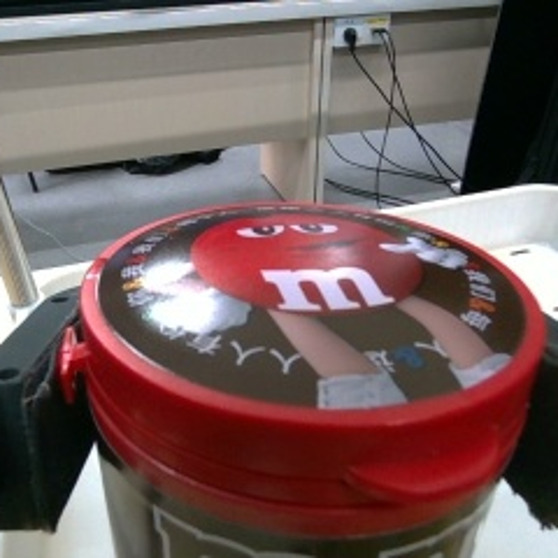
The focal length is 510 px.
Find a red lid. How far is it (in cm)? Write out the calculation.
Pixel: (317, 340)
Opposite edges: (89, 356), (538, 356)
Size in pixels = 538 - 89 = 449 px
Real size ≈ 5.8 cm
Distance = focal length × real size / size in pixels = 510 × 5.8 / 449 = 6.6 cm
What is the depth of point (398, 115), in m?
1.831
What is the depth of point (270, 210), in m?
0.103
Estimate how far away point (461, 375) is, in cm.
6.0
